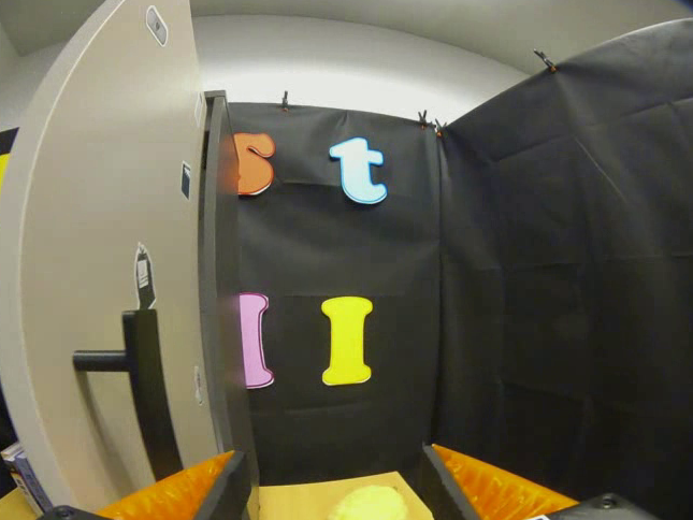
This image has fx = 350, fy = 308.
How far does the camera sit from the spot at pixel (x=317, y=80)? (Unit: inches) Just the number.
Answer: 42.3
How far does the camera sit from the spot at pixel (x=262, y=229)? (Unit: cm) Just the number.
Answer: 88.7
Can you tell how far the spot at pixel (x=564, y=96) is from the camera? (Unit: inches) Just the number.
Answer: 21.8
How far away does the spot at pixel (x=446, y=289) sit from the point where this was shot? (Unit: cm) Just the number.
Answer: 99.5
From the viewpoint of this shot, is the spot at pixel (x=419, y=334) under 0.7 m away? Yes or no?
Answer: No
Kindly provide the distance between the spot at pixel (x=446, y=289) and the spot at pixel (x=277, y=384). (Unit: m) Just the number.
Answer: 0.574
